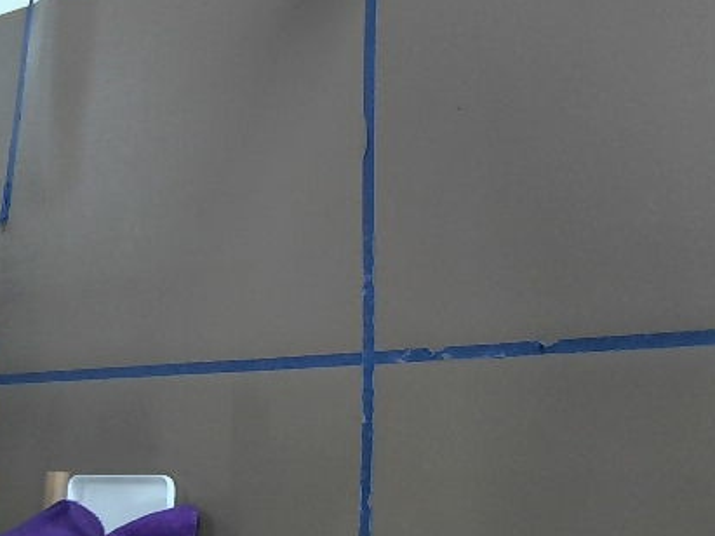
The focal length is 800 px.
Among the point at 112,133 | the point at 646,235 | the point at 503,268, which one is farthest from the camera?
the point at 112,133

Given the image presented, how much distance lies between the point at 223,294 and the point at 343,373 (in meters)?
0.13

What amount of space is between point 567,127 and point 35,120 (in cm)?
54.0

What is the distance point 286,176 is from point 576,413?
11.96 inches

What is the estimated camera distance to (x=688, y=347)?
19.80 inches

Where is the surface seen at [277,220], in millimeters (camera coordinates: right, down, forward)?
(-66, -39, 664)

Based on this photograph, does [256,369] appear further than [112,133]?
No

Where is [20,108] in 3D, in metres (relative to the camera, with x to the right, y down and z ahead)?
(-0.350, -0.165, 0.841)

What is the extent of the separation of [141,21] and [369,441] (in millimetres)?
476

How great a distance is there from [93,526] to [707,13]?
1.795ft

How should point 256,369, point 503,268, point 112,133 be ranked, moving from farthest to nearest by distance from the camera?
point 112,133
point 256,369
point 503,268

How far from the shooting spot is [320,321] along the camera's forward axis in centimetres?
62.1

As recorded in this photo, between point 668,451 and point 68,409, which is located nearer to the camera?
point 668,451

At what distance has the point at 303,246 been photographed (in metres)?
0.65

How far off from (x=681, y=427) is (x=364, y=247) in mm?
259

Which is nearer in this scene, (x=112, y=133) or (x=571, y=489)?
(x=571, y=489)

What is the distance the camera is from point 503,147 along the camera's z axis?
59.3 cm

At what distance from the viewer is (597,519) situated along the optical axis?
0.50 meters

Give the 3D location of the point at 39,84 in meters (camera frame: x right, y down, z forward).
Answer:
(-0.328, -0.189, 0.837)

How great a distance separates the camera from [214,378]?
65.0 cm

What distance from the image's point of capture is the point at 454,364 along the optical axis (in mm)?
565

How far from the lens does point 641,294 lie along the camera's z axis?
0.52 meters

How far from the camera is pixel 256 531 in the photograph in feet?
1.96
